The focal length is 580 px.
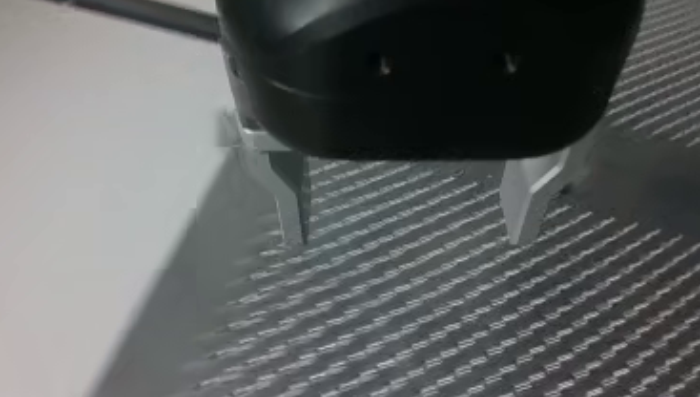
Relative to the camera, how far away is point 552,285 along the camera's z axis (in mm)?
433

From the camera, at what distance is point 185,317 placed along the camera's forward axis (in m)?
0.375

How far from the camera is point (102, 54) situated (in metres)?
0.550

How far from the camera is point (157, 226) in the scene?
1.390 ft

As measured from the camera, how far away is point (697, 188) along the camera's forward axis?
53.0 cm

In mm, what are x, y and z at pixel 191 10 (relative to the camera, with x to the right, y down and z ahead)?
(-173, -205, 643)

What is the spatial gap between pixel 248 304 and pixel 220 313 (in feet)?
0.064

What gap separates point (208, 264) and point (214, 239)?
2.2 centimetres

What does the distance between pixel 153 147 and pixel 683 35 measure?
63.9 cm

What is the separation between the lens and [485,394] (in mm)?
368

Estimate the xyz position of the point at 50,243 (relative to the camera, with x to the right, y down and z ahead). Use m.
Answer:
(-0.205, 0.031, 0.404)

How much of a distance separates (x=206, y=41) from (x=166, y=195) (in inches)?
8.13

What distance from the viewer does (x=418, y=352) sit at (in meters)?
0.381

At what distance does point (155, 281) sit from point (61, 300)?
0.057m

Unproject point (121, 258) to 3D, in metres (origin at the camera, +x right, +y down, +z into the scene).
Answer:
(-0.157, 0.041, 0.401)

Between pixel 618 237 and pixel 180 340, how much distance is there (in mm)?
351

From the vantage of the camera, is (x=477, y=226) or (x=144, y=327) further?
(x=477, y=226)

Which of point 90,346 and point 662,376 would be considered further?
point 662,376

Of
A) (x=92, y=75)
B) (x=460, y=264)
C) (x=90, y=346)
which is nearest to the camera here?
(x=90, y=346)

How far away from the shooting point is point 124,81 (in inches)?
20.90

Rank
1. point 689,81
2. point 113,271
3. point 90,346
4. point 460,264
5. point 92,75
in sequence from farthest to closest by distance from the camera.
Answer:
point 689,81, point 92,75, point 460,264, point 113,271, point 90,346

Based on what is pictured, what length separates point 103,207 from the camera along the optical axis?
1.415 ft

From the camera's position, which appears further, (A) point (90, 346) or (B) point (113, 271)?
(B) point (113, 271)
